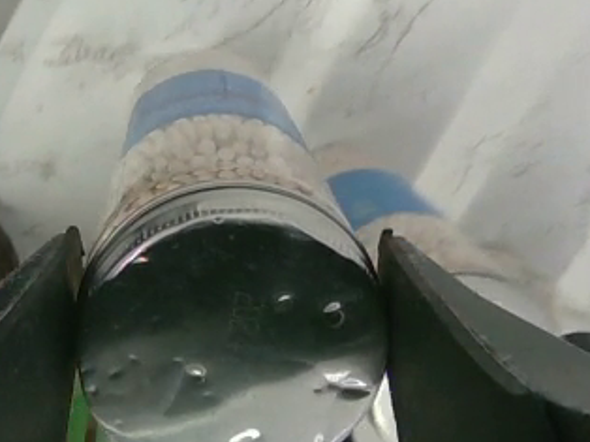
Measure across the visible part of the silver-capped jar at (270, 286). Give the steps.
Real size ≈ 5.3 cm
Edge pixels: (100, 237), (383, 319)
Size in pixels = √((383 - 100)² + (319 - 237)²) = 295 px
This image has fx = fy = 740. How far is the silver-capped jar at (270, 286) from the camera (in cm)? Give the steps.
Depth = focal length × real size / size in pixels = 740 × 5.3 / 295 = 13.3 cm
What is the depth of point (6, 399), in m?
0.097
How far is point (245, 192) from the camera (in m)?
0.131
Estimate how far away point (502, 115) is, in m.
0.344
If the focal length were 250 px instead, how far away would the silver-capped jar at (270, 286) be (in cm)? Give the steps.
Depth = focal length × real size / size in pixels = 250 × 5.3 / 295 = 4.5 cm
